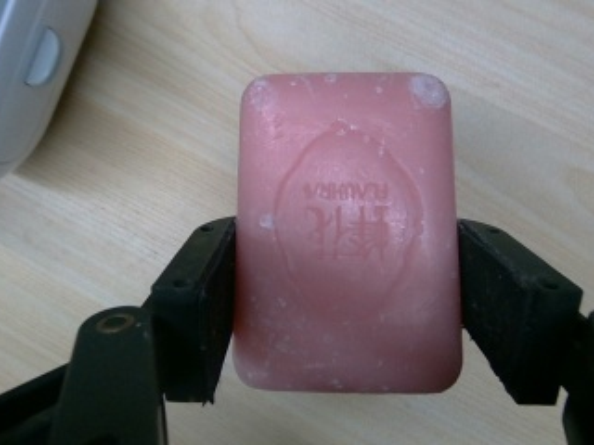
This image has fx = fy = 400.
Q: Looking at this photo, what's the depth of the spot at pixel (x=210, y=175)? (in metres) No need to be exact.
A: 0.18 m.
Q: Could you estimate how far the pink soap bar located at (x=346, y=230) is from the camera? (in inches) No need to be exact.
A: 3 in from the camera.
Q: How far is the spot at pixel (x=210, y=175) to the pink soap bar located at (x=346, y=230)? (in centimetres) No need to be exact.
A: Somewhere around 10 cm.
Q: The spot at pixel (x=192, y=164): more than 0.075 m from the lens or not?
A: Yes
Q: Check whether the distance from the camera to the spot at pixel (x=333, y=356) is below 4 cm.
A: No
